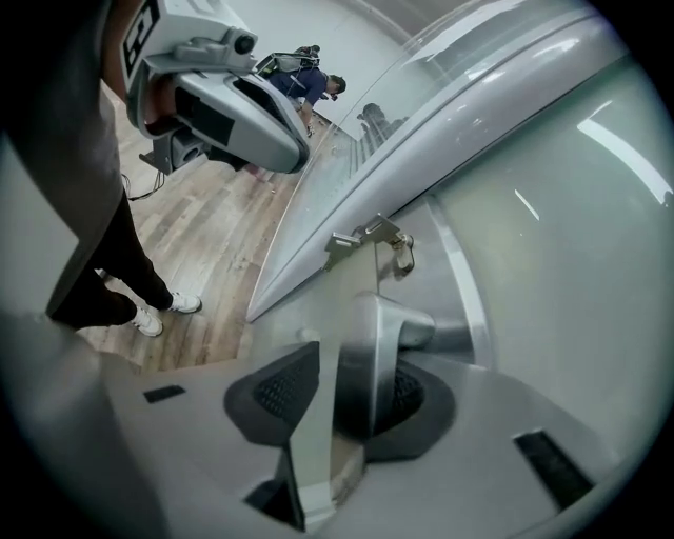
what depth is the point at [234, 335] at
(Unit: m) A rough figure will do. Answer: Estimated at 0.72 m.
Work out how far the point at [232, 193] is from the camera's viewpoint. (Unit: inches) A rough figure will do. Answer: It's roughly 36 in from the lens.
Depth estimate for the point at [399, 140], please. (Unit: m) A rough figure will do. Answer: 0.14 m from the camera.
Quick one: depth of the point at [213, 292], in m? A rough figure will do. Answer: Roughly 0.71 m.
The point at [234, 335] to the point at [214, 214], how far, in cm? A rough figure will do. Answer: 72 cm
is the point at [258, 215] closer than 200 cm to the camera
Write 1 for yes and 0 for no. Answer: 1
